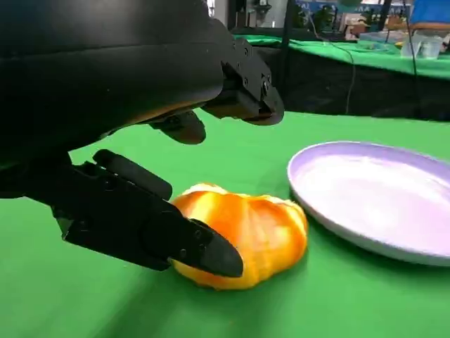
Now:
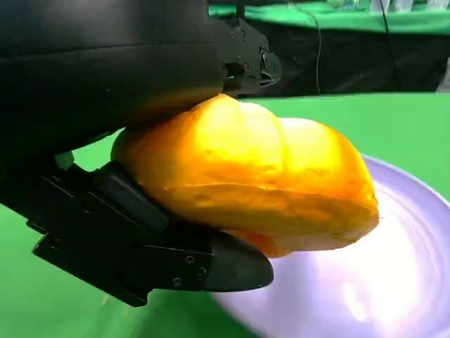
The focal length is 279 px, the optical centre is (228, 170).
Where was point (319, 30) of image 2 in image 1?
[354, 65]
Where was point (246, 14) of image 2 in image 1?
[289, 44]
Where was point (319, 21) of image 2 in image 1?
[354, 58]
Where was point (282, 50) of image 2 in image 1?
[317, 79]
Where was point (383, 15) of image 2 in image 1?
[413, 59]
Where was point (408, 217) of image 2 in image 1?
out of view
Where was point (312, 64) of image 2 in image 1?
[343, 95]
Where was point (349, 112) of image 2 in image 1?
[394, 131]
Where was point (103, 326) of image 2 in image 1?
hidden
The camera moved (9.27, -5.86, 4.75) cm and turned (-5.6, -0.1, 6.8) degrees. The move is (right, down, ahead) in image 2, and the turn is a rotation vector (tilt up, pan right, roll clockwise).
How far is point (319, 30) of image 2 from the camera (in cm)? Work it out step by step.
Match in image 1: (354, 65)
Lens distortion: small
Corrected for the turn = (354, 65) rotated by (5.6, 0.1, -6.8) degrees = (345, 17)
Parallax in x = 345 - 319 = 26 px
Pixels from centre = 345 - 228 = 117 px
Depth = (focal length · move right - pixels from centre · move ahead) / parallax = (279 · 9.27 - 117 · 4.75) / 26 = (2586.33 - 555.75) / 26 = 2030.58 / 26 = 78.1 cm
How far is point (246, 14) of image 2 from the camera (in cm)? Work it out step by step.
Match in image 1: (289, 44)
Lens distortion: small
Corrected for the turn = (289, 44) rotated by (5.6, 0.1, -6.8) degrees = (275, 3)
Parallax in x = 275 - 246 = 29 px
Pixels from centre = 275 - 228 = 47 px
Depth = (focal length · move right - pixels from centre · move ahead) / parallax = (279 · 9.27 - 47 · 4.75) / 29 = (2586.33 - 223.25) / 29 = 2363.08 / 29 = 81.5 cm
